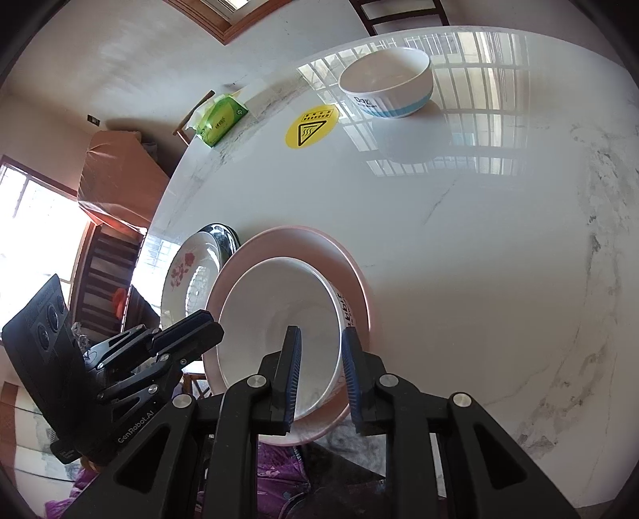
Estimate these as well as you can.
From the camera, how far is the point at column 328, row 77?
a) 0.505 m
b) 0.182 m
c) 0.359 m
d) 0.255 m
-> c)
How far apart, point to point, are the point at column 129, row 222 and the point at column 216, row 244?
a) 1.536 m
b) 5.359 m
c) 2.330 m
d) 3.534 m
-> c)
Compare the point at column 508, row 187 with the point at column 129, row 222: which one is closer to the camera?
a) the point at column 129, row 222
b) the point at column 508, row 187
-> b)
